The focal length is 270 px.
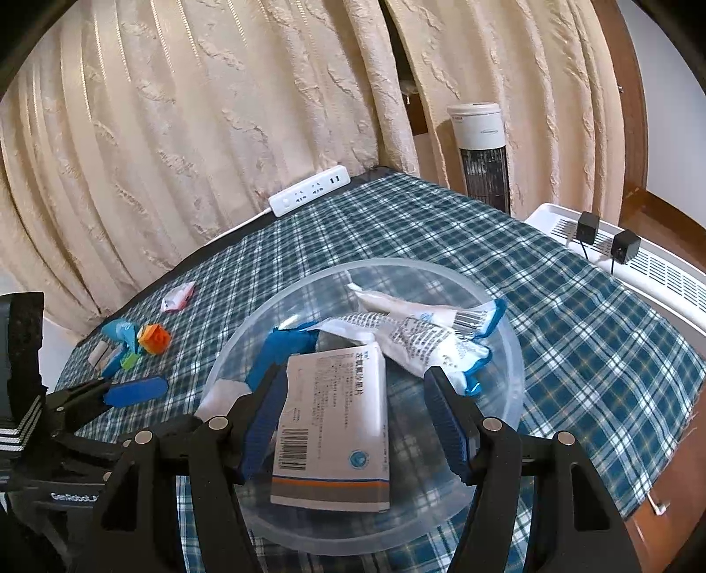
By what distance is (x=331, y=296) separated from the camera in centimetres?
25.5

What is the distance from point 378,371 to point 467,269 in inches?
5.63

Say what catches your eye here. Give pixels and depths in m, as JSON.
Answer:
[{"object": "white medicine box", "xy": [333, 423], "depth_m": 0.139}]

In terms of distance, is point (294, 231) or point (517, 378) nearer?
point (517, 378)

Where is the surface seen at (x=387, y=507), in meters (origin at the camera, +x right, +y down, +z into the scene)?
(0.017, 0.105, 0.105)

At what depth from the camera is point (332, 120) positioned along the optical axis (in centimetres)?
49.5

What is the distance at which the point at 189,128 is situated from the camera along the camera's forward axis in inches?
15.95

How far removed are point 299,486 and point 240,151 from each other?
0.59 meters

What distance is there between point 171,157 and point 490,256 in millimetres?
607

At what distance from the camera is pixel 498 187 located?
0.56 metres

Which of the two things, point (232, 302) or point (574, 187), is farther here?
point (574, 187)

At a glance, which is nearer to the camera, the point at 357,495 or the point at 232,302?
the point at 357,495

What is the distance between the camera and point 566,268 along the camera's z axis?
0.19 meters

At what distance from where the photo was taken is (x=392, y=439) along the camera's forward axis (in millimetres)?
151

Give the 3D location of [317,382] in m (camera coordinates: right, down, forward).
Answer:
(-0.023, 0.052, 0.161)

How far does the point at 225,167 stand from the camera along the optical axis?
0.49 meters

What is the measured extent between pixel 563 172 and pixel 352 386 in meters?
0.94

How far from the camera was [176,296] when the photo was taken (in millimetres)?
387
